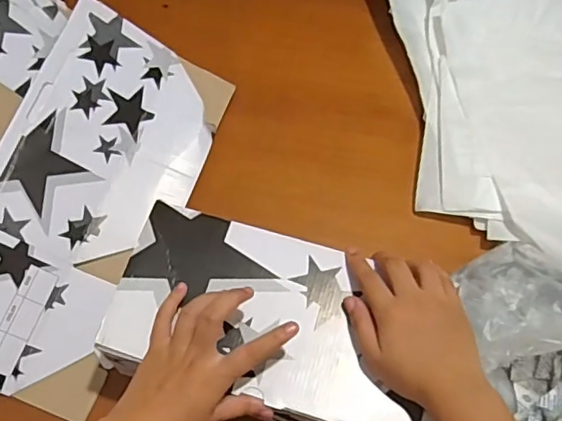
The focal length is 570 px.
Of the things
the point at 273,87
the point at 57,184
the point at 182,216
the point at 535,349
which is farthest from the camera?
the point at 273,87

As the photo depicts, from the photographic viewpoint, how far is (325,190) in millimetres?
645

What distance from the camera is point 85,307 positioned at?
1.861 feet

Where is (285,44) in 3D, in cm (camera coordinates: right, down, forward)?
(0.2, -21.0, 74.3)

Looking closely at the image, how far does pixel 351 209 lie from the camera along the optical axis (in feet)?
2.100

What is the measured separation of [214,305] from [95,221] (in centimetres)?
22.4

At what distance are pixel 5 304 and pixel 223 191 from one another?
259 mm

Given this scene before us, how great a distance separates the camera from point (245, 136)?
0.668m

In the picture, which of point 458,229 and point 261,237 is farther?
point 458,229

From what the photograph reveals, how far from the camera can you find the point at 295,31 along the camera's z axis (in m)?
0.755

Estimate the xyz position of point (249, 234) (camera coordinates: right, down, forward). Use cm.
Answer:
(-3.0, 2.3, 51.3)

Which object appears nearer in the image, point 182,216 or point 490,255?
point 182,216

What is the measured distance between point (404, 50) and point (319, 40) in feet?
0.348

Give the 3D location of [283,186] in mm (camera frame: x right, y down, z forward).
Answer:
(0, -27, 645)

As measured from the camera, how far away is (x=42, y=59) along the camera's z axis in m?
0.582

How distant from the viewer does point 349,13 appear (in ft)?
2.524

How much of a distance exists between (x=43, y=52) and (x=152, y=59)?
0.123 metres

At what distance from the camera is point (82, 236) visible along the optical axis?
1.901 ft

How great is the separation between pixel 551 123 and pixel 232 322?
43.7 centimetres

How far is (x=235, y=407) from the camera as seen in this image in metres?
0.437

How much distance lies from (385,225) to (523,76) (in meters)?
0.253

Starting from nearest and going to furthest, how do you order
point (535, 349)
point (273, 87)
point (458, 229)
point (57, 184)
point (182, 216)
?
point (535, 349) → point (182, 216) → point (57, 184) → point (458, 229) → point (273, 87)
